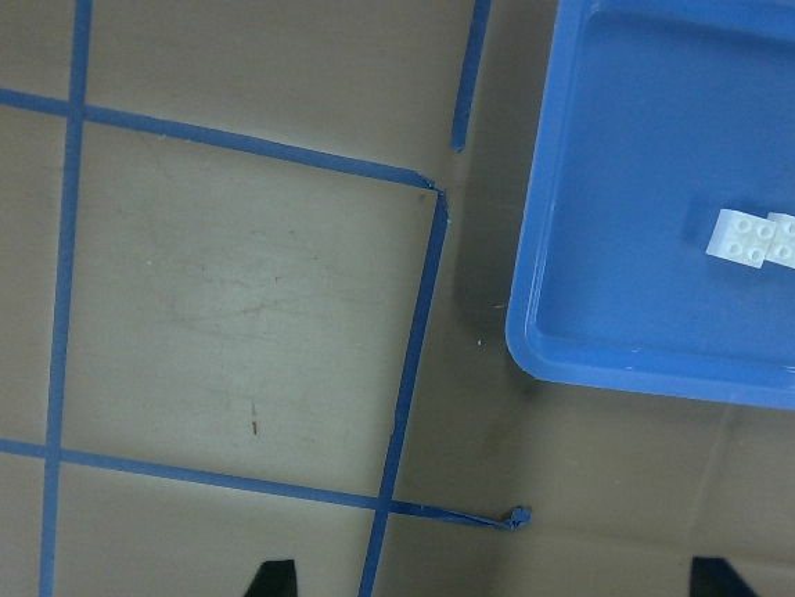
<question>Find the left/right offset of the blocks at (765, 237) relative to the tips of the gripper. Give it in metres. Round it. Digits only. Positive means left.</question>
<answer>-0.20</answer>
<question>Would lining up on the tray at (651, 371) mean heading right? Write 1 for yes and 0 for no.</question>
<answer>1</answer>
<question>How far past the fingertips, in the pointing direction, is the tray at (651, 371)? Give it in metres. Round it. Digits only.</question>
<answer>0.28</answer>
<question>How far forward is the blocks at (765, 237), measured from the fingertips along where the gripper points? Give it in metres. Round it. Digits only.</question>
<answer>0.28</answer>
